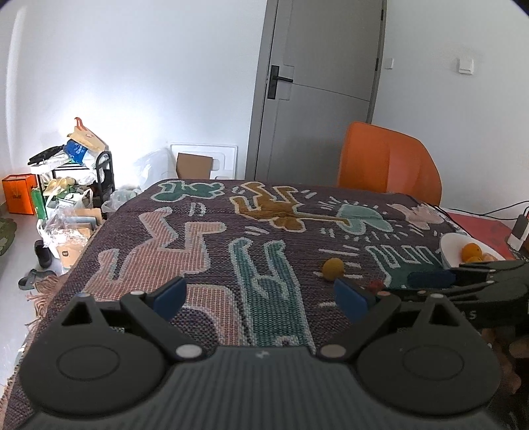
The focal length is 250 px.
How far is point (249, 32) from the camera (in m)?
1.243
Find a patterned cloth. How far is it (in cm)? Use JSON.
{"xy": [198, 237], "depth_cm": 31.0}
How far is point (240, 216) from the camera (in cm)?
36.9
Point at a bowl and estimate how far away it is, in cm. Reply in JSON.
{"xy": [453, 244], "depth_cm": 31.9}
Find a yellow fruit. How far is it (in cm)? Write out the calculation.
Position in the image: (333, 268)
Edge pixels: (322, 274), (344, 264)
Size in pixels = √((344 - 322)² + (274 - 264)²) = 24 px
True size ≈ 2.7 cm
Distance from the camera = focal length × true size / size in pixels = 250 × 2.7 / 24 = 28.1 cm
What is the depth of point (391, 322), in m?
0.077
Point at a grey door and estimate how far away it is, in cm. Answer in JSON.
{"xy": [314, 82], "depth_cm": 146.1}
